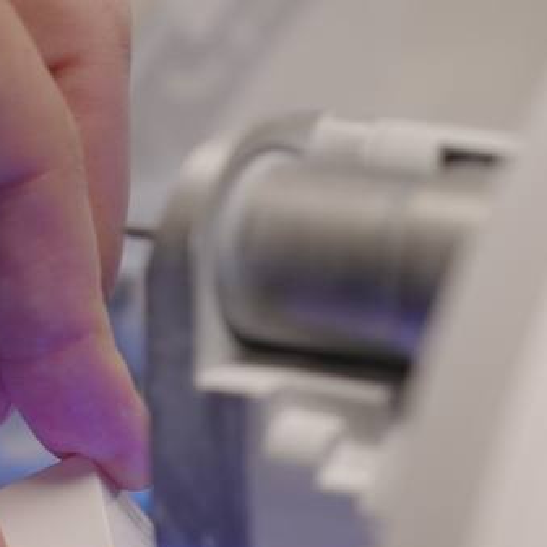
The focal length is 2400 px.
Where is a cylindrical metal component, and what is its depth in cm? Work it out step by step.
Pixel: (343, 254)
Edge pixels: (219, 279), (482, 221)
Apparent span = √((482 − 219)² + (279 − 221)²) = 269 px
Actual span ≈ 4.6 cm
Distance = focal length × actual span / apparent span = 2400 × 4.6 / 269 = 41.0 cm
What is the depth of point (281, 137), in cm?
42.9
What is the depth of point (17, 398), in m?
0.590
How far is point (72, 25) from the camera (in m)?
0.602
